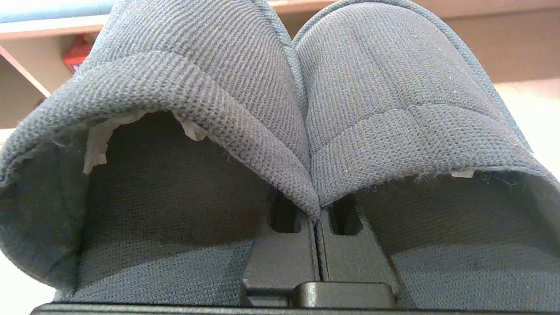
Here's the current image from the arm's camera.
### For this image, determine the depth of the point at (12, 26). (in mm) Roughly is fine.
598

